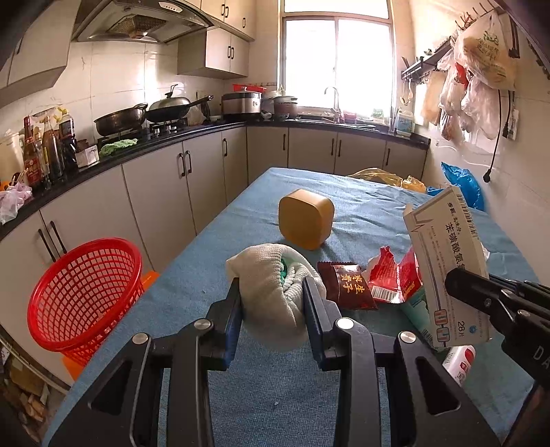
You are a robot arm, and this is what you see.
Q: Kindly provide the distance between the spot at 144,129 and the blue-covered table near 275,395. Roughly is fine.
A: 1248 mm
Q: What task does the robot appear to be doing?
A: Picking up a white cloth bundle
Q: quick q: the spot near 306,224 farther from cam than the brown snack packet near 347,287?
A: yes
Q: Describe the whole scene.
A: Black robot arms reach over a table with a blue cover in a kitchen, with one gripper at a bundled white cloth and another at a printed carton. Other packets and objects lie on the table, and a red basket sits to the left. Behind are pale cabinets with a dark countertop, pans on a stove, a bright window, and plastic bags hanging on the right wall.
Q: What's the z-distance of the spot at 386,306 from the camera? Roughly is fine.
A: 183 mm
